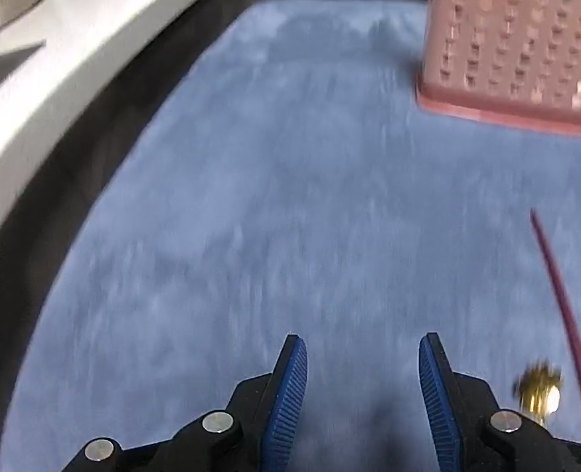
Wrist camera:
(1) Please tell me the depth of the spot at <208, 277> as seen from the camera.
(A) 5 inches
(B) 2 inches
(C) 1 inch
(D) 9 inches
Solution: (D) 9 inches
(2) Please tell me the depth of the spot at <118, 425> as seen from the camera.
(A) 7 inches
(B) 4 inches
Solution: (A) 7 inches
(3) Please tell me the depth of the spot at <33, 344> as seen from the camera.
(A) 9 inches
(B) 6 inches
Solution: (A) 9 inches
(4) Please tell me the depth of the spot at <414, 14> as seen from the camera.
(A) 9 inches
(B) 17 inches
Solution: (B) 17 inches
